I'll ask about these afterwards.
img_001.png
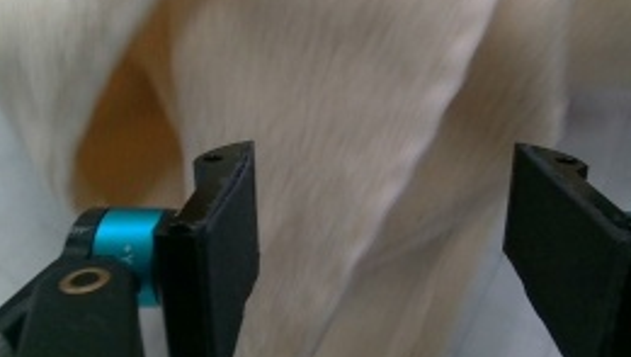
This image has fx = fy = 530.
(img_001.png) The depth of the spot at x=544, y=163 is 9.0cm.
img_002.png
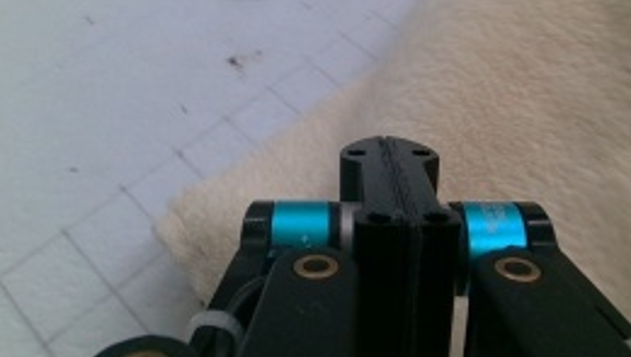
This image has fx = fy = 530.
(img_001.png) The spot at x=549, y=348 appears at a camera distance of 16.1cm.
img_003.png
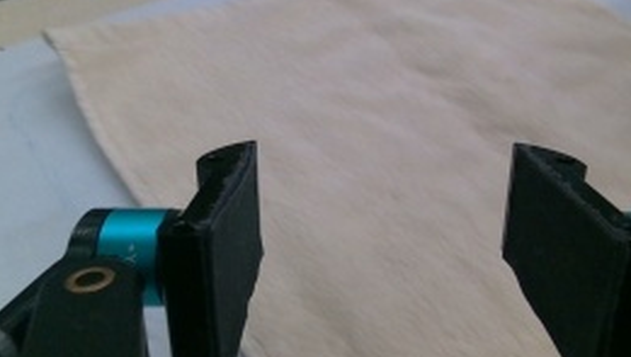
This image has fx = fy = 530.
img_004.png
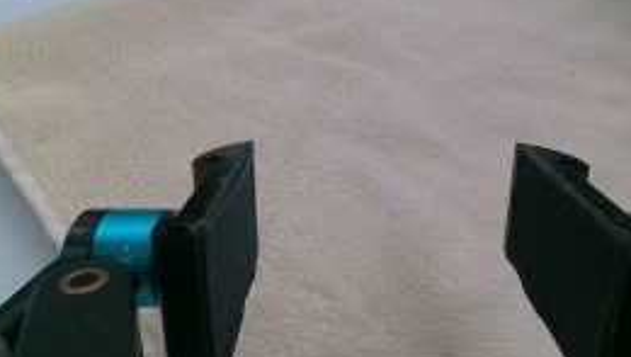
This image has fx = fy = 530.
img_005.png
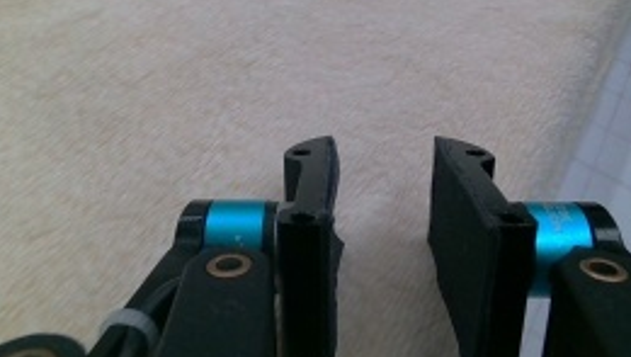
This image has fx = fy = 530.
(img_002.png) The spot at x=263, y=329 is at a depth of 6.2cm.
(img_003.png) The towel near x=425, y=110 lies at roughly 29.5cm from the camera.
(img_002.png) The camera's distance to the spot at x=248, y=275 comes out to 8.1cm.
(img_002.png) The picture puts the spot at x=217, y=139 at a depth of 17.2cm.
